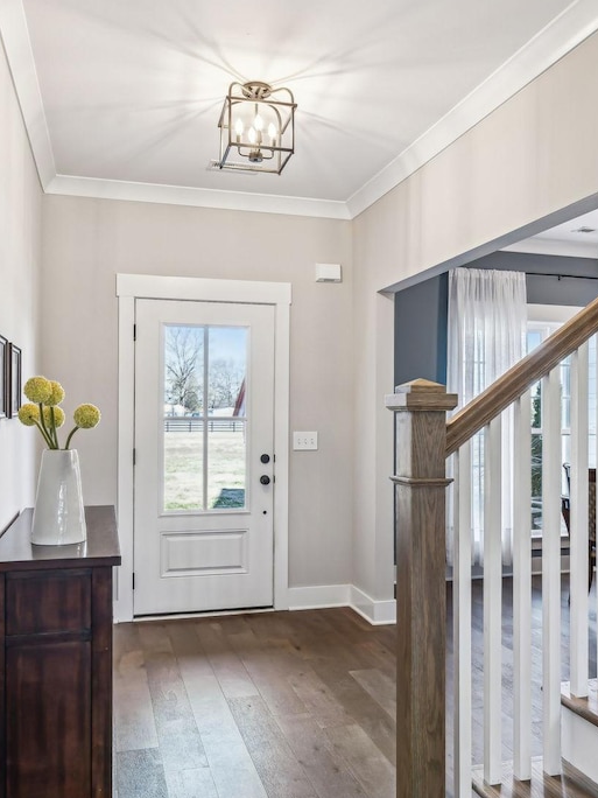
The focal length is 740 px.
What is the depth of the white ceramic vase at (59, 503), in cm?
253.7
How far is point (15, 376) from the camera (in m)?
3.119
